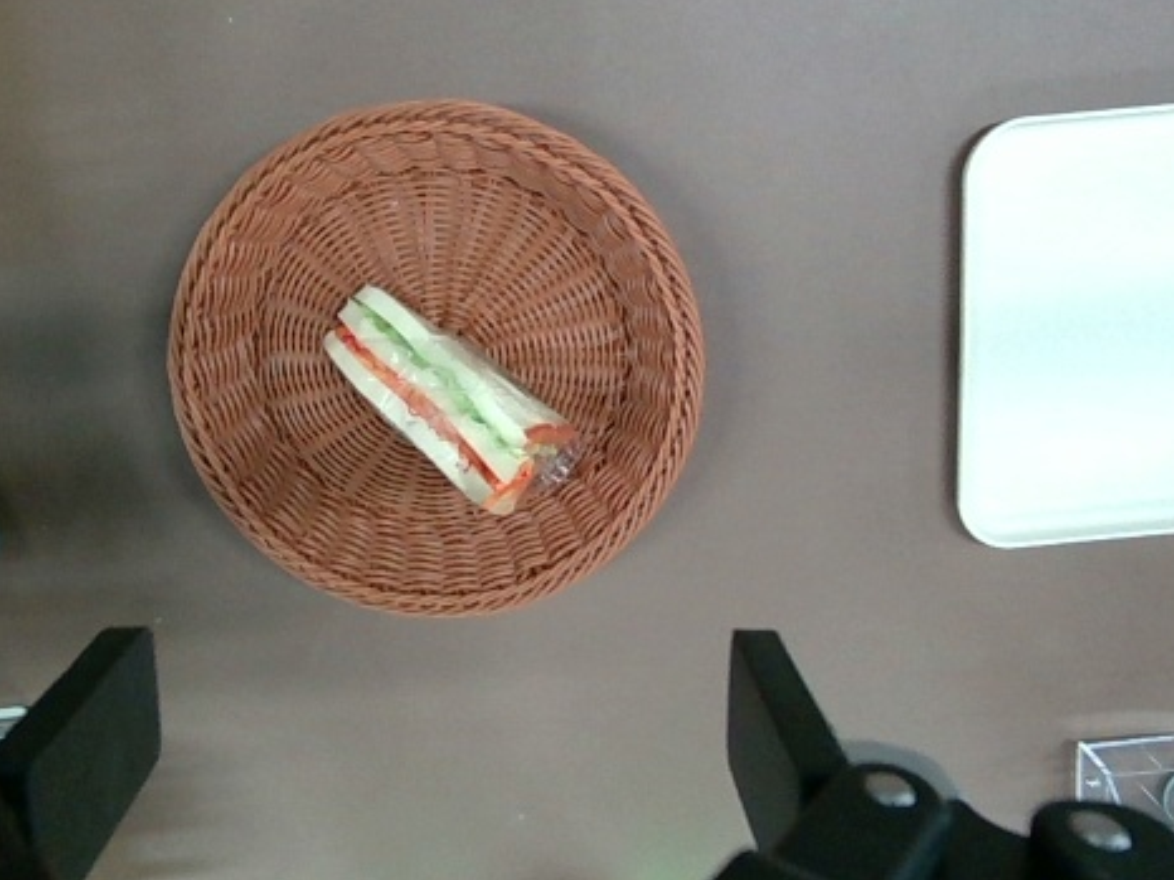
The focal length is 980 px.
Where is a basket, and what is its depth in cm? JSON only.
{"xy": [268, 271], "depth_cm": 56.7}
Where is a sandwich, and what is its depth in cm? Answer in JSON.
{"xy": [449, 399], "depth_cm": 49.9}
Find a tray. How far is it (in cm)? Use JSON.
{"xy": [1150, 318], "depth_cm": 58.0}
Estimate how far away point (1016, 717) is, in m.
0.649
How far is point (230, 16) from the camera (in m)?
0.544
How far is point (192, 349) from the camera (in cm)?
54.1
